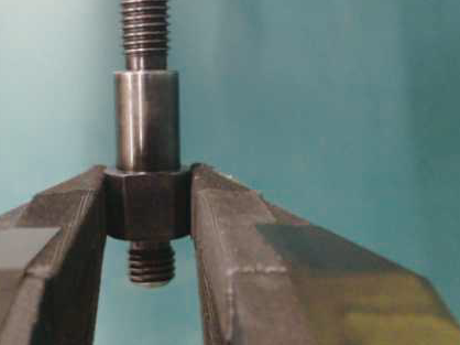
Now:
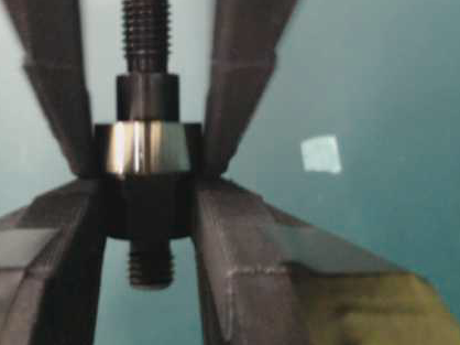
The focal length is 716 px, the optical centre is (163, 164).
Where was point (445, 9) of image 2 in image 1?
out of view
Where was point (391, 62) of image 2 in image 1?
out of view
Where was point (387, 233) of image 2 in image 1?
[260, 22]
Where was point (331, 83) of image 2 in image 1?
out of view
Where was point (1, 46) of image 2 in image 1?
out of view
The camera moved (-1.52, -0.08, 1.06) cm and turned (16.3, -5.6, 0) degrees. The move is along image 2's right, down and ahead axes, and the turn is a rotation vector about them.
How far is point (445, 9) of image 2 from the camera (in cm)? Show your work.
Same point in image 1: out of view, so can't triangulate
Depth by eye ≈ 25.4 cm
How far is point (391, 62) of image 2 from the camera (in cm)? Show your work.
Same point in image 1: out of view, so can't triangulate
Depth by eye ≈ 24.8 cm
